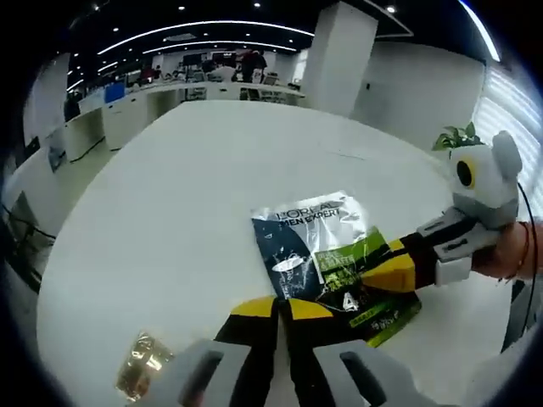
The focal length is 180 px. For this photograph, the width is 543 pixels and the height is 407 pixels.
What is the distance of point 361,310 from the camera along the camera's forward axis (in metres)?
0.11

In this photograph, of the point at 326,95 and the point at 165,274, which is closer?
the point at 165,274

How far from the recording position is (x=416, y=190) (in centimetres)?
33.9

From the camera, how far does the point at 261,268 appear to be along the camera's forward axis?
0.14 metres

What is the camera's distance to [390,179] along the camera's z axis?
33.5 cm

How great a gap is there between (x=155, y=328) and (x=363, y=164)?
432mm

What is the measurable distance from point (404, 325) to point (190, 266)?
187 mm

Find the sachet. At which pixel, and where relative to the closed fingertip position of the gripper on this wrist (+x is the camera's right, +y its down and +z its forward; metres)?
(318,254), offset (0.034, -0.019, 0.013)

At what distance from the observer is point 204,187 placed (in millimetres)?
198

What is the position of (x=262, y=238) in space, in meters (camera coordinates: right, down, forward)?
(-0.014, 0.020, 0.150)

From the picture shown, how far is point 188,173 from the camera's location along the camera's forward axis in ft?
0.70

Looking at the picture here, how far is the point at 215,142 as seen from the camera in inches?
11.68

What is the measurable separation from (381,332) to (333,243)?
89 millimetres

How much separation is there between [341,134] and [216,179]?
46.6cm

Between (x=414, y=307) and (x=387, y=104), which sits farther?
(x=387, y=104)

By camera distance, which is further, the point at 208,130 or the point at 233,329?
the point at 208,130

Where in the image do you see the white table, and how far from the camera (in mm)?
(170, 196), 177 mm

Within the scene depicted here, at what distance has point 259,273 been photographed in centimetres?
13.5

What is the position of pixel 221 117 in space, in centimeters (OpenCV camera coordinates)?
(-16.2, -27.6, 43.6)
